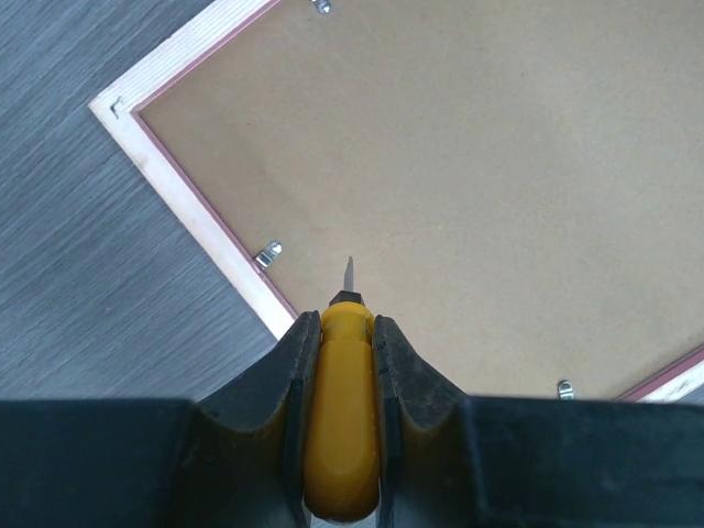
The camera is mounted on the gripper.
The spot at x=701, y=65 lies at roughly 0.26 metres from the camera.
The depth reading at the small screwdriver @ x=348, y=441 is 0.09 metres.
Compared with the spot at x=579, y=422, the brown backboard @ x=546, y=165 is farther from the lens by 0.23 metres.
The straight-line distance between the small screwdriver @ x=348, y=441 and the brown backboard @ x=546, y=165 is 0.23 metres.
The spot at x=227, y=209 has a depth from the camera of 0.27 metres.
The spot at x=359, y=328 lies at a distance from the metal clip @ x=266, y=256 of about 0.16 metres.
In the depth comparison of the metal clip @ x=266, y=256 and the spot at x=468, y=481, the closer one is the spot at x=468, y=481.
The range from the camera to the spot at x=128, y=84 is 0.24 metres.
